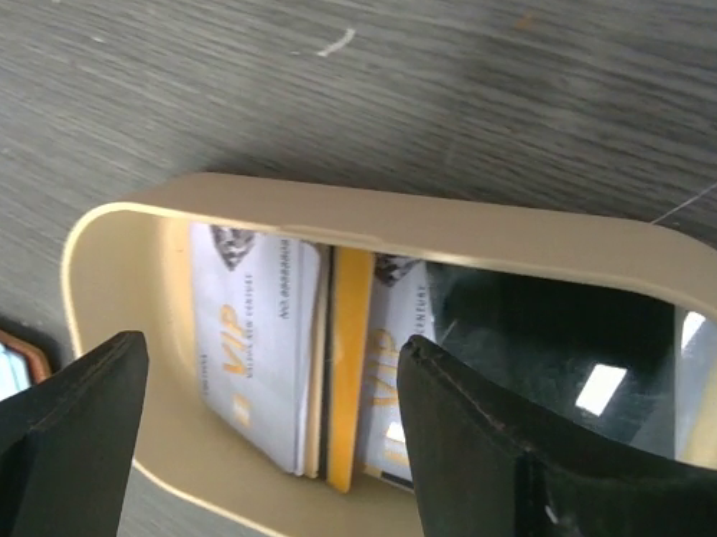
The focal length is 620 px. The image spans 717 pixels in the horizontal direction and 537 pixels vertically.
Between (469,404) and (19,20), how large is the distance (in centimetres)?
20.9

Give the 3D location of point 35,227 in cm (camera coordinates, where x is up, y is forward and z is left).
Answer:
(1.7, 24.7, 13.7)

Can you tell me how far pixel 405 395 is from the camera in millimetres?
141

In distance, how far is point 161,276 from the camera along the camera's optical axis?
0.21 meters

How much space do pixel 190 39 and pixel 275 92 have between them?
0.03m

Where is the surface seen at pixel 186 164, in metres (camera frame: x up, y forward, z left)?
(0.035, 0.202, 0.058)

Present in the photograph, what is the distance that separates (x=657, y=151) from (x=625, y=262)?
0.04 meters

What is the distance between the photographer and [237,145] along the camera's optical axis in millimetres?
190

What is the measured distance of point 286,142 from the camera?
0.18 meters

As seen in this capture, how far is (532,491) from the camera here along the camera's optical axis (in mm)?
73

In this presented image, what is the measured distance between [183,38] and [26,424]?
0.450 feet

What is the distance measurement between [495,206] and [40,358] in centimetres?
21.5

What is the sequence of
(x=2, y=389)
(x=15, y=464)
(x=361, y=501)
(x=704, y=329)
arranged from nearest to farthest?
(x=15, y=464) < (x=704, y=329) < (x=361, y=501) < (x=2, y=389)

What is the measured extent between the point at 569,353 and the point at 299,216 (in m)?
0.07

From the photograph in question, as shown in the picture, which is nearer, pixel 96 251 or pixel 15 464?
pixel 15 464

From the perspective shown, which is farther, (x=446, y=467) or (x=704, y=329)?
(x=704, y=329)

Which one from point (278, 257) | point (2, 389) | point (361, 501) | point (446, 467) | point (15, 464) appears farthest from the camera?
point (2, 389)

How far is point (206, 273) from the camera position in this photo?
0.20 meters

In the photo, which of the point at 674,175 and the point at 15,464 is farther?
the point at 674,175

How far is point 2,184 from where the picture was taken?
0.809 feet

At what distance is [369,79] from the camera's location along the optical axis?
0.17 metres

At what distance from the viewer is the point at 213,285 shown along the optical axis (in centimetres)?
19.7

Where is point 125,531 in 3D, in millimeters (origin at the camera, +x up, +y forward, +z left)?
(-136, 307, 120)
